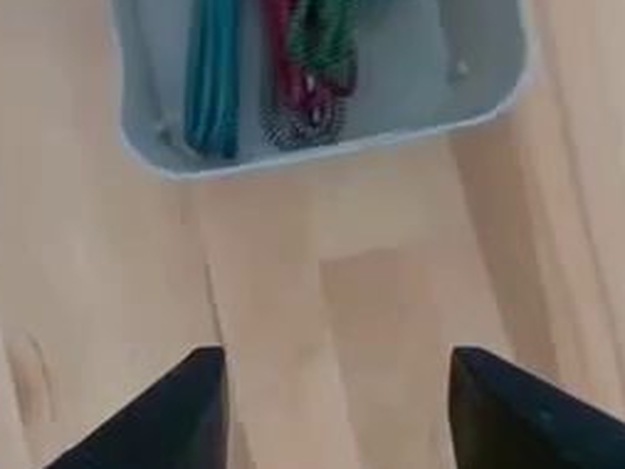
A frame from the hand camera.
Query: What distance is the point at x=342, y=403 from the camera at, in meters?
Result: Looks like 0.345 m.
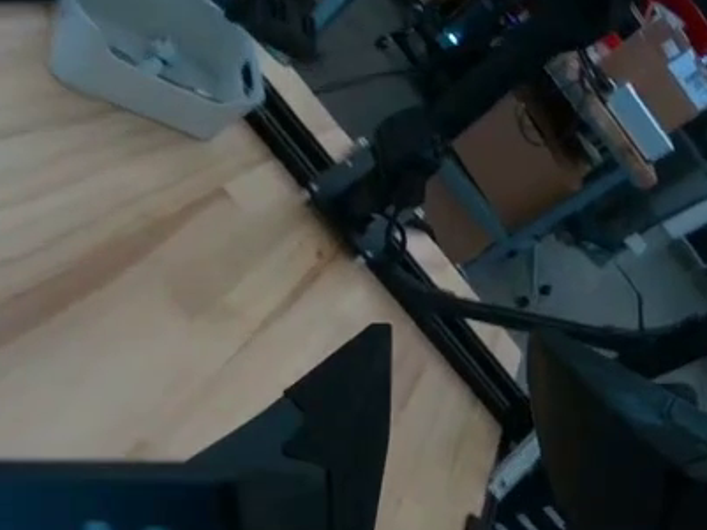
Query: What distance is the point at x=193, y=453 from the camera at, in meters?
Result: Looks like 0.461 m.
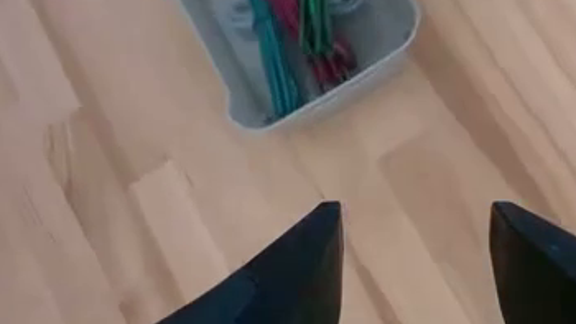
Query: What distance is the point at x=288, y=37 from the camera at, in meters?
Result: Looks like 0.414 m.
